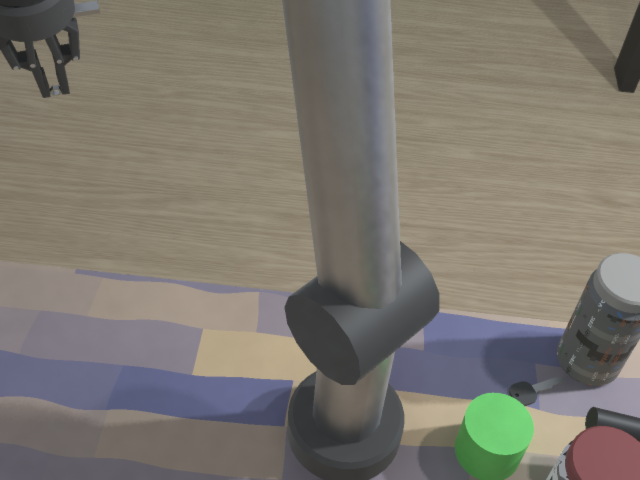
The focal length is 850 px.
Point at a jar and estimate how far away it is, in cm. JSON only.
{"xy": [603, 322], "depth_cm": 71.8}
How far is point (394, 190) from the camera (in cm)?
52.4
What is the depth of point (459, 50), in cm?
214.9
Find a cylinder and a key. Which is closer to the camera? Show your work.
Cylinder: pixel (493, 436), depth ≈ 69.4 cm
Key: pixel (531, 391), depth ≈ 77.8 cm
Compare the depths: 69.4 < 77.8
Closer: cylinder
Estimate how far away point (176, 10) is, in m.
2.198
